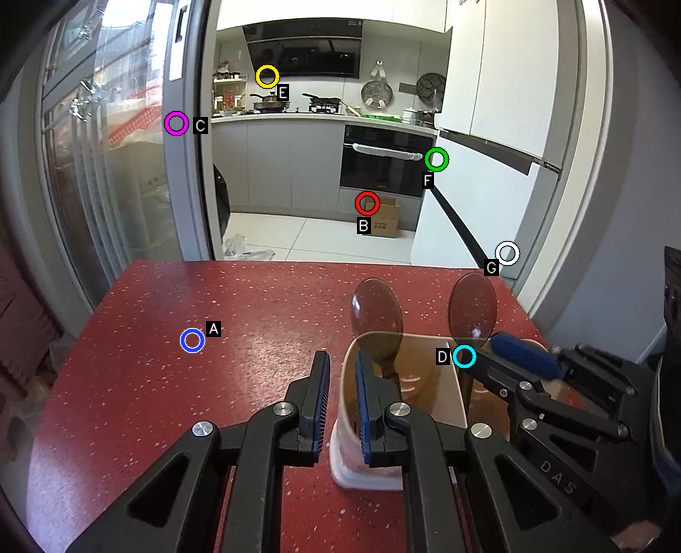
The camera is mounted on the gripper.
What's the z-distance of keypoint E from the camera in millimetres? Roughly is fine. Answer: Depth: 1591 mm.
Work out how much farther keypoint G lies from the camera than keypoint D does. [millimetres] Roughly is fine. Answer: Just about 343 mm.
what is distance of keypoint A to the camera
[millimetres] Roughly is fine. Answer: Roughly 291 mm.
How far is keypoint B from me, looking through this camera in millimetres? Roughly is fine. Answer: Its depth is about 1640 mm.
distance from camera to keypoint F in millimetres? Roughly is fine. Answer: 1079 mm from the camera.
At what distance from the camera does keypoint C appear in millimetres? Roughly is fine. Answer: That's 295 mm.
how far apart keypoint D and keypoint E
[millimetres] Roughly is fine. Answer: Around 2450 mm, point to point.
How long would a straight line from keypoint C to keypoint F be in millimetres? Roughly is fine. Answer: Roughly 1115 mm.
